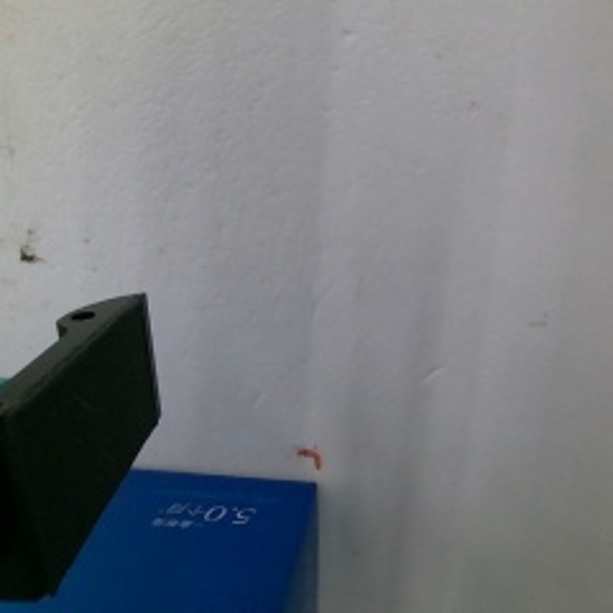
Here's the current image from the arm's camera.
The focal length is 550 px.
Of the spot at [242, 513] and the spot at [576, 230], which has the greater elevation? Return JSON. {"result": "spot at [242, 513]"}
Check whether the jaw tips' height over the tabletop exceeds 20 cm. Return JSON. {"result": false}
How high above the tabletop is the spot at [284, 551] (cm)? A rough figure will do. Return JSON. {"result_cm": 4}
